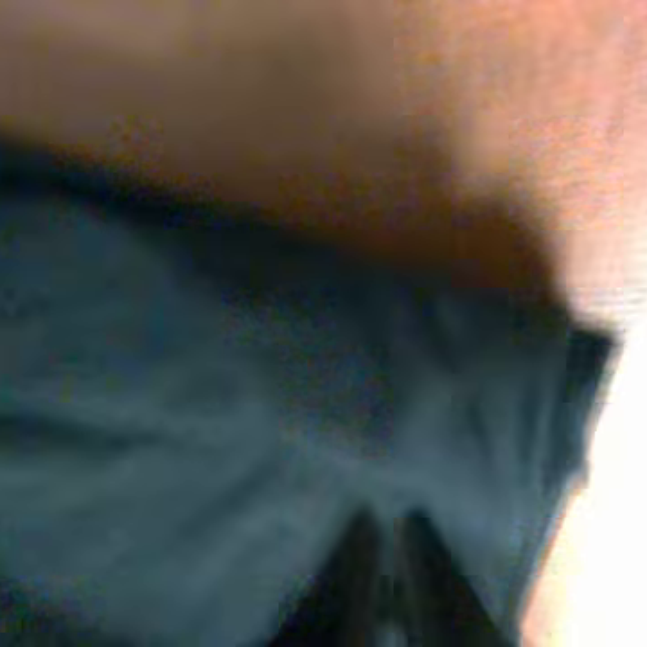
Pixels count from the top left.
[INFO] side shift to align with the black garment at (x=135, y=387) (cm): left by 6.5
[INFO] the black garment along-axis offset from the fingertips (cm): 5.7
